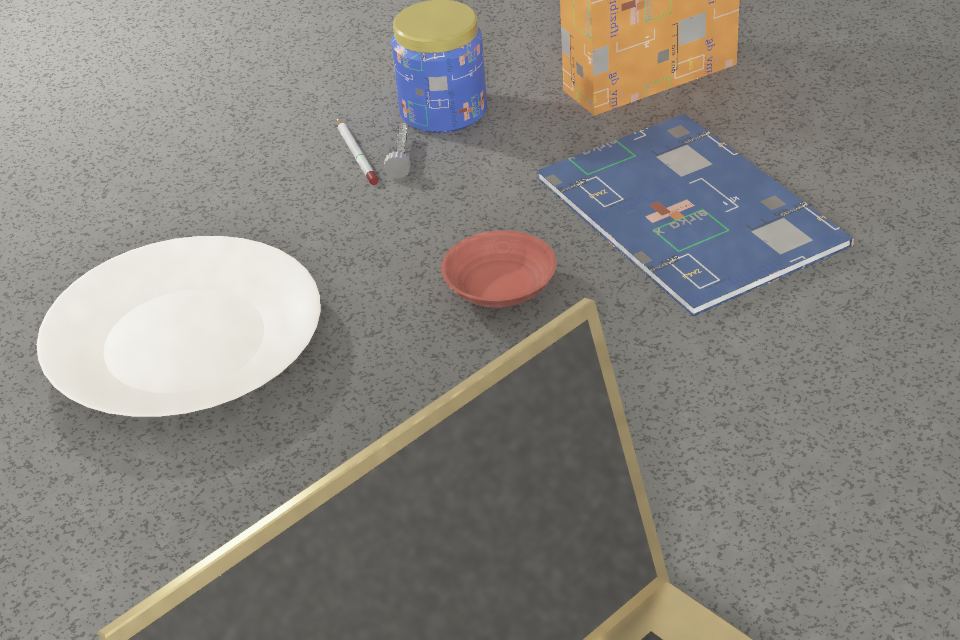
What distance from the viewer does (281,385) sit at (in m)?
1.20

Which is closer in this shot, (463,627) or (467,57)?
(463,627)

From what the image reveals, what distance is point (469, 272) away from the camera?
1287mm

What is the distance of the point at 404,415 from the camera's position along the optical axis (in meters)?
1.17

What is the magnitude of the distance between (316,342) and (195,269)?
0.464ft

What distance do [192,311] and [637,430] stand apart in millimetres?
386

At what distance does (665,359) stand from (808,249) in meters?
0.17

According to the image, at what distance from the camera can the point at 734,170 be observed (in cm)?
137.0

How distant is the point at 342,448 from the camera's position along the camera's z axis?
3.753 ft

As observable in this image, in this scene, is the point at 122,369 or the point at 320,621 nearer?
the point at 320,621

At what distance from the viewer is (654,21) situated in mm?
1443

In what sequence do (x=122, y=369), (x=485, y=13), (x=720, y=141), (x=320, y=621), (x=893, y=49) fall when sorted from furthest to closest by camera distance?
(x=485, y=13) → (x=893, y=49) → (x=720, y=141) → (x=122, y=369) → (x=320, y=621)

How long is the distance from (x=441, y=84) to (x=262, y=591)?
72.2 centimetres

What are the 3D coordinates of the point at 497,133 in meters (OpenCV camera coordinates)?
(0.016, -0.174, 1.459)

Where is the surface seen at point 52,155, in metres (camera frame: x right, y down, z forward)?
(-0.406, -0.156, 1.481)

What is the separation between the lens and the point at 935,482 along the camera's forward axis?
1078 millimetres

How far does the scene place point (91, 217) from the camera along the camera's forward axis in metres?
1.40
